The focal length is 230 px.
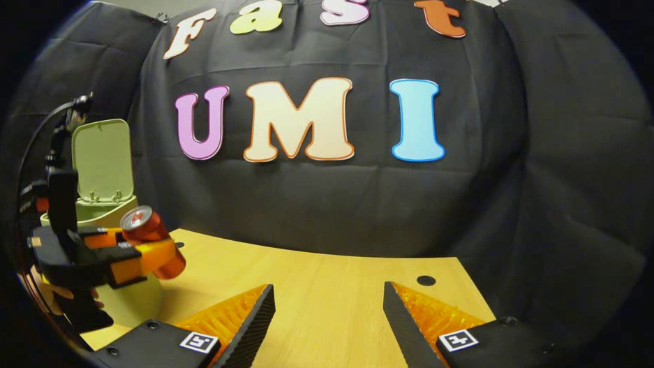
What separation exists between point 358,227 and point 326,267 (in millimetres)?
169

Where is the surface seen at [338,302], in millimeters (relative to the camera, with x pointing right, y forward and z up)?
(24, 421, -280)

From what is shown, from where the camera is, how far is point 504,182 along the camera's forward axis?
0.584 m

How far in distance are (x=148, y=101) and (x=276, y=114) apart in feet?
2.346

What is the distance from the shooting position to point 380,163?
63.8 centimetres

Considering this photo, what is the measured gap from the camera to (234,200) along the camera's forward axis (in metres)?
0.739

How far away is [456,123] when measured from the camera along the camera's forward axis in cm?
58.2

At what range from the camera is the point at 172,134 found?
75.0cm

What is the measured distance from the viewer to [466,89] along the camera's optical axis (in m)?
0.562

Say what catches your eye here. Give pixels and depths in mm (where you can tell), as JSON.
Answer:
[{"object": "bin", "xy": [94, 208]}, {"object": "can", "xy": [146, 227], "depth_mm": 232}]

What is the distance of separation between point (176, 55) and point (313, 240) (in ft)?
3.658

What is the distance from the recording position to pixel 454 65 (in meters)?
0.564

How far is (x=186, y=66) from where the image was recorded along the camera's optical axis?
731 mm

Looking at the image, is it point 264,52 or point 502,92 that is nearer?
point 502,92

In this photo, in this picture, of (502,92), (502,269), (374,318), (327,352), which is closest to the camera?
(327,352)

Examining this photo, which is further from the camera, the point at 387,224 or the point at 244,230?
the point at 244,230

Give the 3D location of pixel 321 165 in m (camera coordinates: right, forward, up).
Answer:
(-0.015, 0.668, 0.061)

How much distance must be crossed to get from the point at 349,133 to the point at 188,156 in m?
0.597
